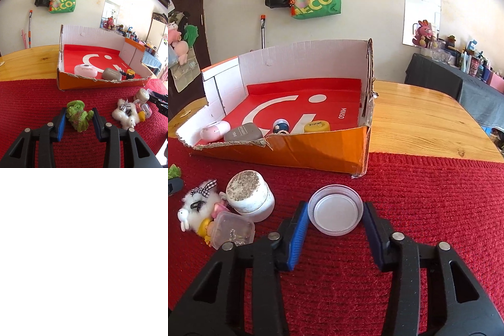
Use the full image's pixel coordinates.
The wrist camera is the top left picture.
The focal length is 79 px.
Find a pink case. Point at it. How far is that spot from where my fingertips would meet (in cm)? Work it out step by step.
Where the fingertips would meet: at (79, 110), depth ≈ 13.1 cm
Pink case: at (85, 70), depth ≈ 15.5 cm
Forward = object depth - fingertip depth = 15.5 - 13.1 = 2.4 cm
Right of the fingertips ≈ 1.3 cm
Down from the fingertips ≈ -7.3 cm
Straight-line distance = √(forward² + right² + down²) = √(2.4² + 1.3² + (-7.3)²) = 7.8 cm
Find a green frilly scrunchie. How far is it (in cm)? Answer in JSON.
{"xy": [79, 116], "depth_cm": 9.7}
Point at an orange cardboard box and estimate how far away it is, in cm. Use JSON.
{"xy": [92, 84], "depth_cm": 13.9}
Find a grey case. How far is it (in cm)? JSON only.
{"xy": [112, 75], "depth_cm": 16.8}
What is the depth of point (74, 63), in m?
0.223
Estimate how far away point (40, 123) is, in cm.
10.6
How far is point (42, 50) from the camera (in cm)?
29.6
